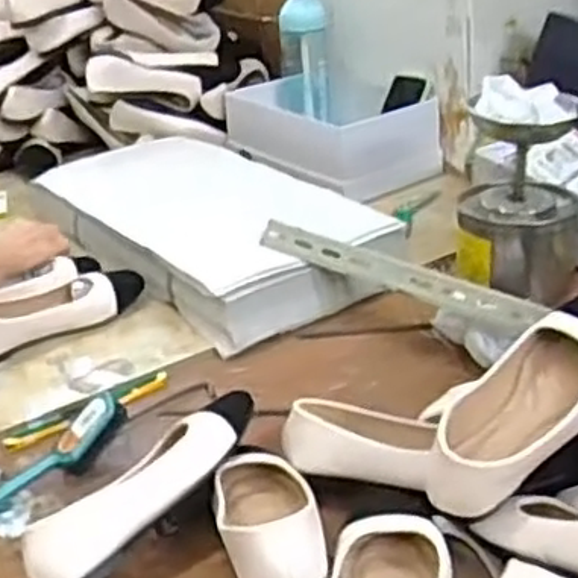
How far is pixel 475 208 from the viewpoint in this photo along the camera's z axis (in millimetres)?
1108

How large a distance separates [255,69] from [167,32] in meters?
0.237

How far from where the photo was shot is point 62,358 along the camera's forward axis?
40.45 inches

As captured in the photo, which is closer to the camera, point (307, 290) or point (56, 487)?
point (56, 487)

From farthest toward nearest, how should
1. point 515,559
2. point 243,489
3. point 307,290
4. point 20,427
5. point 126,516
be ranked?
1. point 307,290
2. point 20,427
3. point 243,489
4. point 126,516
5. point 515,559

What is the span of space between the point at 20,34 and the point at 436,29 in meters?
0.688

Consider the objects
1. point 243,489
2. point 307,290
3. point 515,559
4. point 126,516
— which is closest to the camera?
point 515,559

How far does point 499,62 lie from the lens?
140.1 centimetres

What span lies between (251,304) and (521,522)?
1.359ft

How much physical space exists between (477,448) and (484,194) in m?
0.429

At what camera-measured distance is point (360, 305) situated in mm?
1105

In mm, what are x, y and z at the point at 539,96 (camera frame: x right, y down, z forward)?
(278, -214, 1053)

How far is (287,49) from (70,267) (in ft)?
2.008

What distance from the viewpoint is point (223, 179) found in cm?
135.1

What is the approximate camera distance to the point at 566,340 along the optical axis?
2.549 ft

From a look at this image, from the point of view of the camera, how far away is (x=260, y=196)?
1.308 metres

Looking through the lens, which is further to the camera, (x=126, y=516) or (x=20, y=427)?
(x=20, y=427)

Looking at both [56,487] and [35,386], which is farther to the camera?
[35,386]

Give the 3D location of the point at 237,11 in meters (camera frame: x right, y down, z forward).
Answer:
(-0.103, -0.552, 1.860)

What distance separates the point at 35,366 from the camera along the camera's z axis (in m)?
1.018

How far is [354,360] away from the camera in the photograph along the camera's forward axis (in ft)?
3.289

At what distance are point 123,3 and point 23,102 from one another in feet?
0.779

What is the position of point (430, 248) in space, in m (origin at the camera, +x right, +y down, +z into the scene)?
(0.186, -0.054, 1.251)
